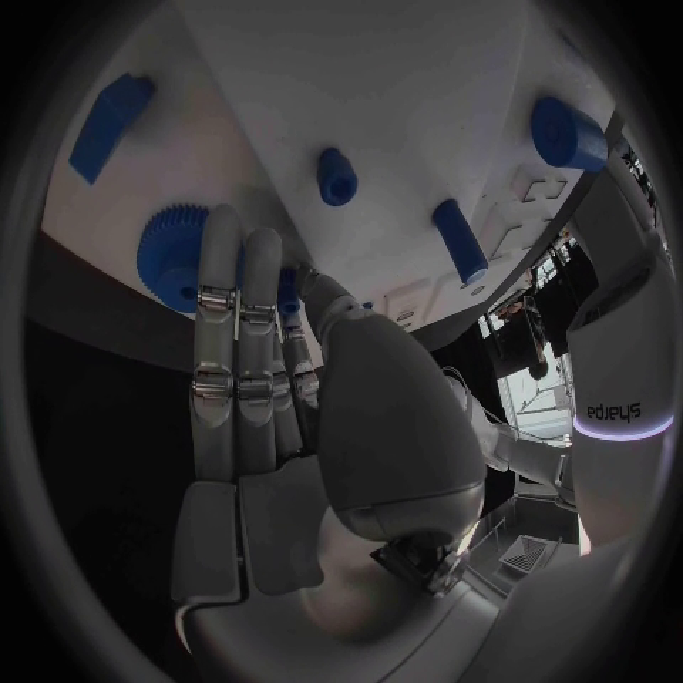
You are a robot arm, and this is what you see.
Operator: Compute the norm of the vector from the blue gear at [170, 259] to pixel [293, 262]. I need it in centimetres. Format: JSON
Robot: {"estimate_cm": 7.5}
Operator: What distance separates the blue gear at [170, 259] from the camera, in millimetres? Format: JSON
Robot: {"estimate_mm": 65}
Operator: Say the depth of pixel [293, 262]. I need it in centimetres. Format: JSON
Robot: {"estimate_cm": 12.1}
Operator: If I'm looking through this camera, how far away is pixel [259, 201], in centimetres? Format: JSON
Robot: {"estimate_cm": 7.7}
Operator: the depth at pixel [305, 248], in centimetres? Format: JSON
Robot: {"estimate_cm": 11.3}
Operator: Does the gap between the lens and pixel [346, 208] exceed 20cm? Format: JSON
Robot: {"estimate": false}
